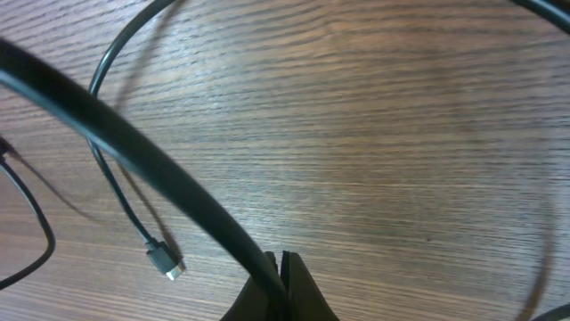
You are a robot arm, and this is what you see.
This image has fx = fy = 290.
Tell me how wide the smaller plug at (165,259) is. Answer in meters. 0.012
